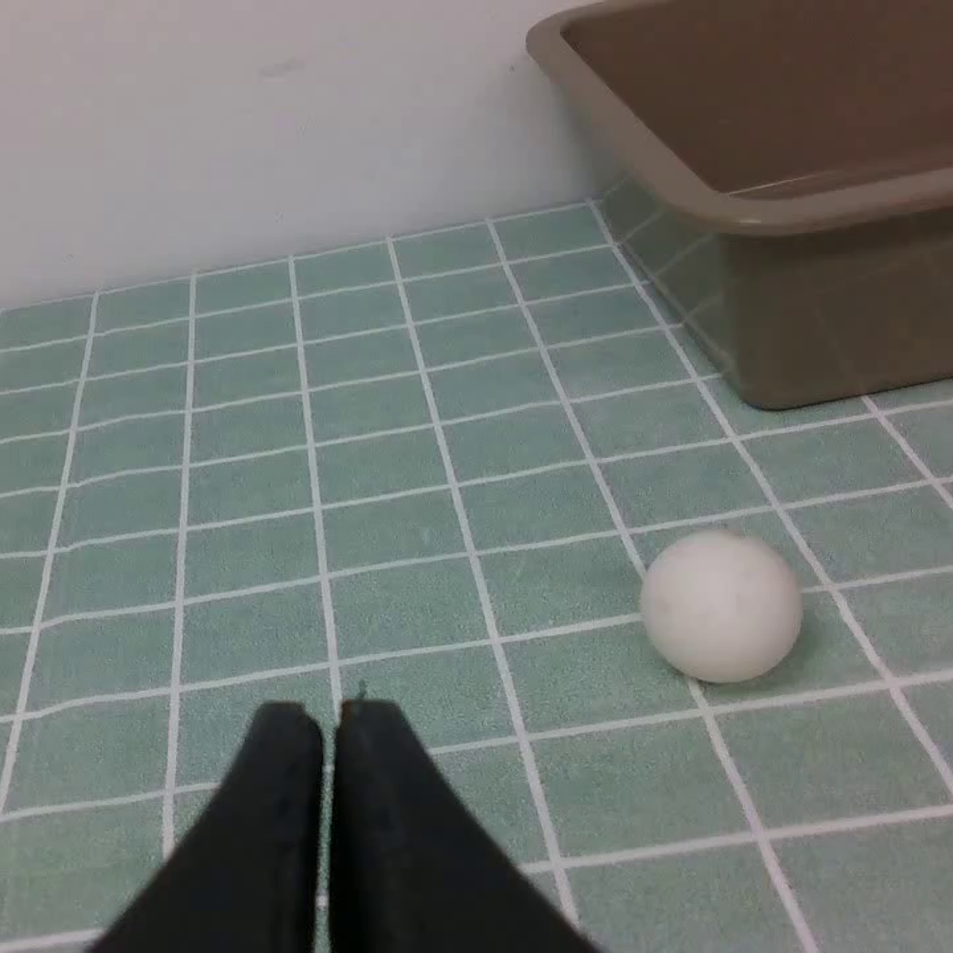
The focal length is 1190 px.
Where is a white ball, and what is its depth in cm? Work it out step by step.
Pixel: (722, 590)
Opposite edges: (721, 530), (721, 682)
Size in pixels = 682 - 530 = 152 px
Physical size ≈ 4.0 cm
Distance = focal length * physical size / size in pixels = 1190 * 4.0 / 152 = 31.3 cm
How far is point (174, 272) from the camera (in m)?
0.561
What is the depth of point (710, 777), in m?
0.294
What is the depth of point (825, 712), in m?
0.305
